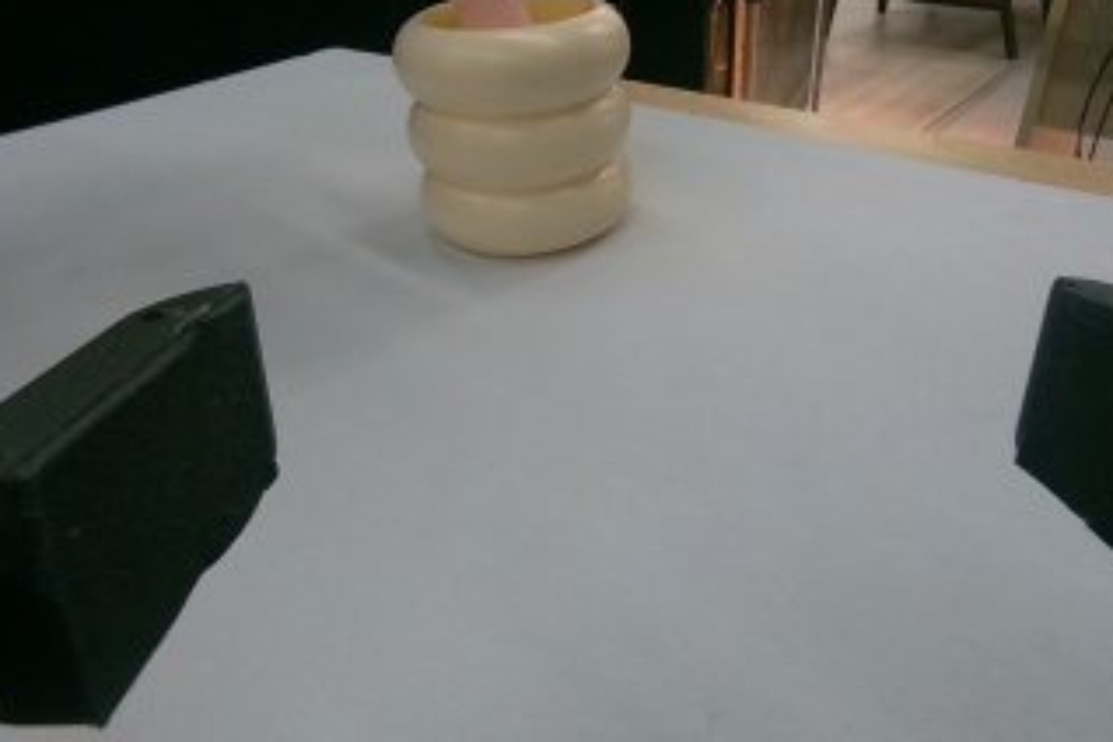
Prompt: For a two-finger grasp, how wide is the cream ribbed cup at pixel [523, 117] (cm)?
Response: 9.7 centimeters

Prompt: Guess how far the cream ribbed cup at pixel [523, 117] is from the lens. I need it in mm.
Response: 313 millimeters

